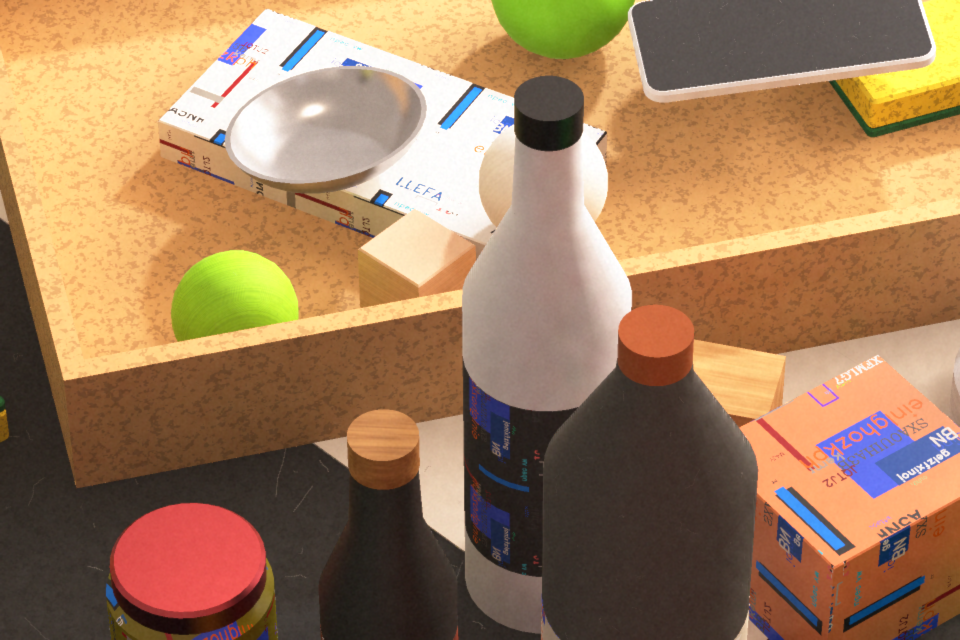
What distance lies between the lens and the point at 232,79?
198.2 cm

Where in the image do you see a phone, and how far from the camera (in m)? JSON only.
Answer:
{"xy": [772, 43], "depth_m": 1.947}

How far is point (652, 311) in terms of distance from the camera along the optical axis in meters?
1.44

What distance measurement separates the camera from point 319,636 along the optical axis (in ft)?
5.69

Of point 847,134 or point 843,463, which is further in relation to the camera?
point 847,134

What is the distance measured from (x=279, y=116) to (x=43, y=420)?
22.4cm

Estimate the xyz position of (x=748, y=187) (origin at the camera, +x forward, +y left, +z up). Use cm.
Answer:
(195.7, -14.4, 7.1)

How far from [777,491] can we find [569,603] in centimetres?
20.6

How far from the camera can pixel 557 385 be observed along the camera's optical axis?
161.8cm

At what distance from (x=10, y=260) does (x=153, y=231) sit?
0.252 ft

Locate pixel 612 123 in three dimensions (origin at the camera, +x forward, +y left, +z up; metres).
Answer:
(1.996, -0.073, 0.108)

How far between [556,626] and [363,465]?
10.8 cm

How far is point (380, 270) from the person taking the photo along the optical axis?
6.093 ft

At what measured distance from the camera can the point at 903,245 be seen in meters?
1.84

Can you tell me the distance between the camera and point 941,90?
77.96 inches

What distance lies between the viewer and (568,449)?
1473 millimetres

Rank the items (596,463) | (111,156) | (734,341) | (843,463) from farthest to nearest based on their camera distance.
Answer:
(111,156), (734,341), (843,463), (596,463)
